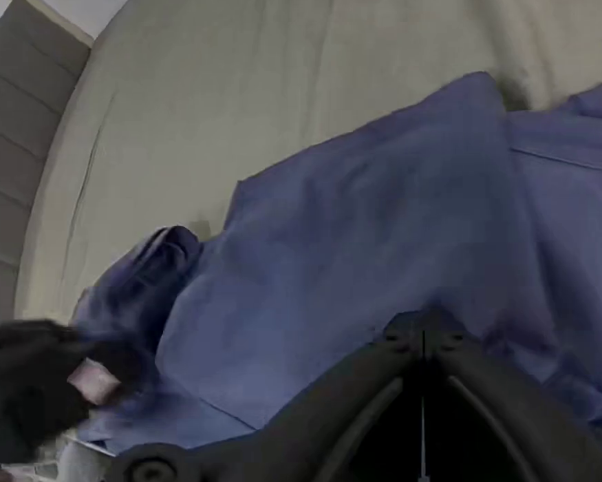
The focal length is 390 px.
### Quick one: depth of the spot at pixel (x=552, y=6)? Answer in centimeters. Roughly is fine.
It's 15 centimeters away.

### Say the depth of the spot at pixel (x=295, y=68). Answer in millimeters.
It's roughly 270 millimeters from the lens.

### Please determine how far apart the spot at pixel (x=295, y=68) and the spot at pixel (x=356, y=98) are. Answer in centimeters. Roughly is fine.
~8 centimeters

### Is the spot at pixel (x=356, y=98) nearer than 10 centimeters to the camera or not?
Nope.

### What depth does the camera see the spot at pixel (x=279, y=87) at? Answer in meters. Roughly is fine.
I'd say 0.28 meters.

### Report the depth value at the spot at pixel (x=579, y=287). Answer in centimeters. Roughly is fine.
Roughly 10 centimeters from the viewpoint.

